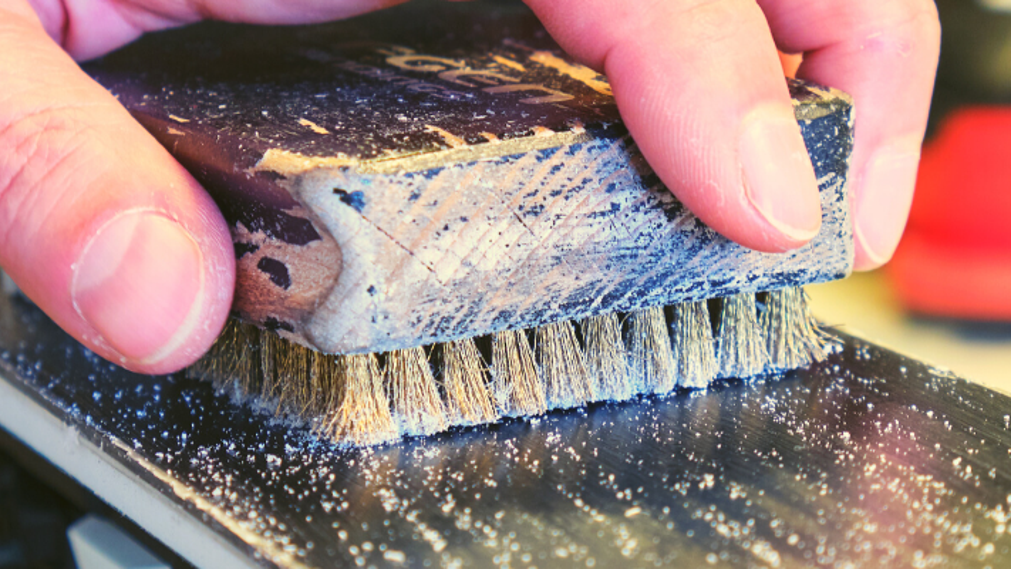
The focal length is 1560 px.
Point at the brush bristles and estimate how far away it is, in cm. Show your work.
Position in the image: (511, 370)
Edges: (194, 374), (828, 339)
Size in pixels = sqrt((828 - 194)**2 + (374 - 339)**2) = 635 px
True size ~ 9.5 cm
Depth = focal length * true size / size in pixels = 1560 * 9.5 / 635 = 23.3 cm
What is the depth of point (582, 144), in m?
0.208
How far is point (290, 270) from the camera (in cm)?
20.5
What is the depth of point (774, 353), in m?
0.247
